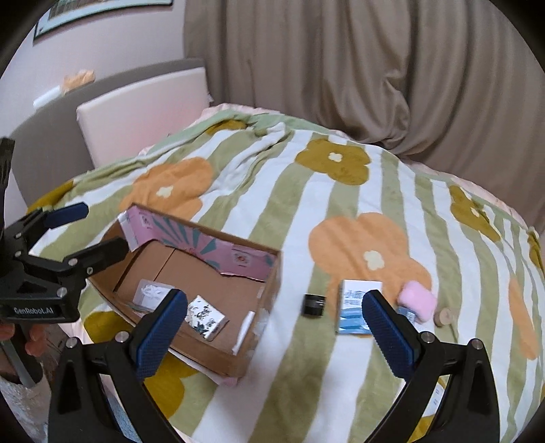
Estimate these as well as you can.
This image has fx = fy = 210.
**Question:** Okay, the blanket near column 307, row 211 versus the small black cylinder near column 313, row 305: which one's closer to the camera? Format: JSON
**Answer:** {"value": "small black cylinder"}

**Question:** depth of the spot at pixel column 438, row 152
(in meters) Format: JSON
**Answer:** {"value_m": 0.688}

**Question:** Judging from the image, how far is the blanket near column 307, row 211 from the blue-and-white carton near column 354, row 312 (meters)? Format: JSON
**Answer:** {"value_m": 0.262}

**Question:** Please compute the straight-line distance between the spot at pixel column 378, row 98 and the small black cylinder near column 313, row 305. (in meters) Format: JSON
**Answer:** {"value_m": 0.799}

